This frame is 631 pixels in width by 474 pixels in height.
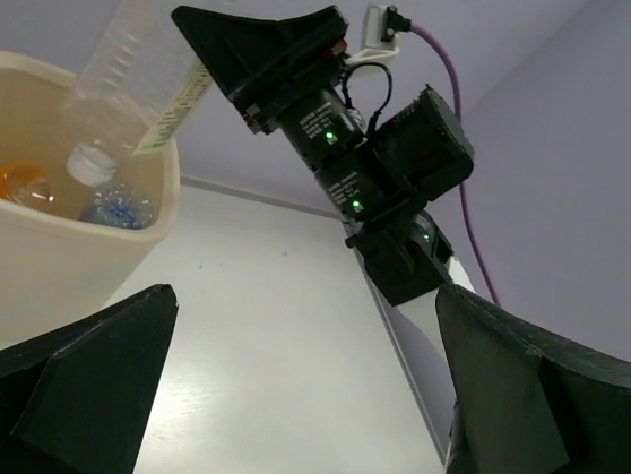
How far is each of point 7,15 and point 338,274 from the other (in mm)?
748

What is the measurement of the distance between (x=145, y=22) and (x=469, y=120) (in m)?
0.85

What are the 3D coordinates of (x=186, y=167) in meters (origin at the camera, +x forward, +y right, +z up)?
(0.903, -0.263, 0.140)

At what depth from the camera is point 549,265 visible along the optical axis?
0.85 m

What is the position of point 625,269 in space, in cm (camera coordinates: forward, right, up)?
(74.9, 53.7, -5.7)

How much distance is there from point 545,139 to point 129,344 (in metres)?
0.95

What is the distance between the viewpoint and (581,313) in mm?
793

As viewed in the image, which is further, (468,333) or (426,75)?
(426,75)

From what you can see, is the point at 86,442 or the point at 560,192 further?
the point at 560,192

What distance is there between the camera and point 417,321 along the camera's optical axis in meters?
0.39

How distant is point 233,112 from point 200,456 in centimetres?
58.0

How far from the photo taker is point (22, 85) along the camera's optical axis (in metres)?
0.46

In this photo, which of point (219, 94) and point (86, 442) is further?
point (219, 94)

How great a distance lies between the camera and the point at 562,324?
81.4 cm

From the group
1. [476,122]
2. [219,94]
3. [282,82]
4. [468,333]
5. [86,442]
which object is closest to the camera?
[86,442]

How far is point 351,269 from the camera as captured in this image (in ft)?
3.54

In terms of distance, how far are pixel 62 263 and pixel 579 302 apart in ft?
2.70

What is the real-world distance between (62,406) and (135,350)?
0.108ft

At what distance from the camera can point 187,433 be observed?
0.60 meters

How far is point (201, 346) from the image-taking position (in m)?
0.69

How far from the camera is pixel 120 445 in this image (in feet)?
0.36

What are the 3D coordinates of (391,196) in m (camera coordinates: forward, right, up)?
(0.353, 0.061, 0.032)

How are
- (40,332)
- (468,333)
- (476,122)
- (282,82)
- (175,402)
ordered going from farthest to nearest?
(476,122), (175,402), (40,332), (282,82), (468,333)
